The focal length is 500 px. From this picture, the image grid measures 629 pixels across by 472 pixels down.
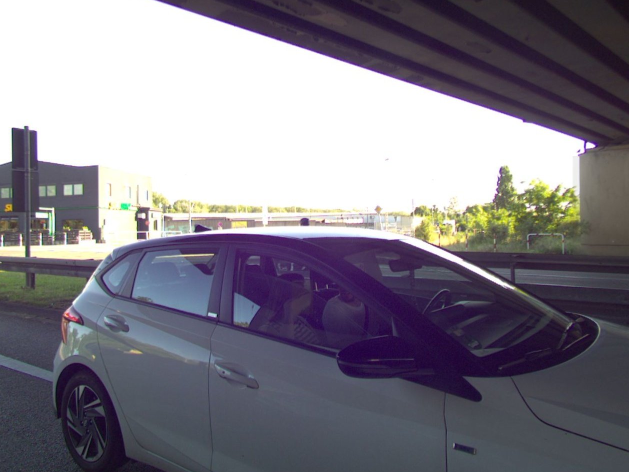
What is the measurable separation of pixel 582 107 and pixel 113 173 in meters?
41.7

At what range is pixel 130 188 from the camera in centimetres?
5121

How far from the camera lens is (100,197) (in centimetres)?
4550

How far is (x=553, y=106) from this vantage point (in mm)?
15935

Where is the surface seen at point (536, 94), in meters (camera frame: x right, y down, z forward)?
(6.15, -3.88, 14.65)

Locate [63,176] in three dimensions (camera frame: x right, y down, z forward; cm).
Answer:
(-2459, -569, 4615)

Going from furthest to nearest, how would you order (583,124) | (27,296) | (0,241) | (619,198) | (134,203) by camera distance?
(134,203) > (0,241) > (619,198) > (583,124) > (27,296)

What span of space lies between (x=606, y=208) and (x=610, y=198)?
1.38ft

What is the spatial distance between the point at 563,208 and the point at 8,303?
5136 centimetres

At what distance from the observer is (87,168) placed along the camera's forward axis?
4560 cm

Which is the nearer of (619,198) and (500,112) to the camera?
(500,112)

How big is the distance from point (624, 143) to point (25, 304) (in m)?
23.4

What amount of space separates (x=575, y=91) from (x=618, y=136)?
8.87 m

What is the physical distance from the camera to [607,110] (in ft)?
55.6

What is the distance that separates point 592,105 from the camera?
16239 millimetres

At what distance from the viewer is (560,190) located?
51593 mm

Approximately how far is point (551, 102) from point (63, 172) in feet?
144

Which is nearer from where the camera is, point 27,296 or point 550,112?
point 27,296

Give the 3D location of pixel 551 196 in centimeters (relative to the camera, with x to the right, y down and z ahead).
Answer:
(2263, -383, 5112)

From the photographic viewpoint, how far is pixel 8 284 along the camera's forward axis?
1151cm

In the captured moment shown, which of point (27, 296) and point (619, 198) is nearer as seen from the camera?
point (27, 296)

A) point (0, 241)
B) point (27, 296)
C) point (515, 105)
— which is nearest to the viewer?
point (27, 296)

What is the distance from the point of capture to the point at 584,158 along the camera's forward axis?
75.5 feet
